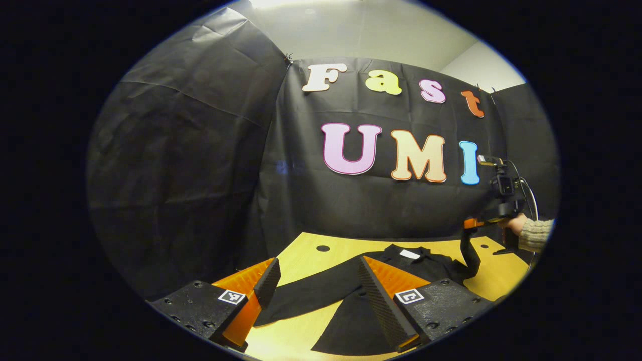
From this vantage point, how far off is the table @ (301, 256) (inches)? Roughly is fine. 19
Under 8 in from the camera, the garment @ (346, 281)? no
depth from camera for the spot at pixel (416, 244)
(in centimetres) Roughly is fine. 58
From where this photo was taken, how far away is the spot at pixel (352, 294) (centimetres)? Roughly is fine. 29
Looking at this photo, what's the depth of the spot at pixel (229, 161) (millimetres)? 595
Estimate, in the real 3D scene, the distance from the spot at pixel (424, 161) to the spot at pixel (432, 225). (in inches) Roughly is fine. 16
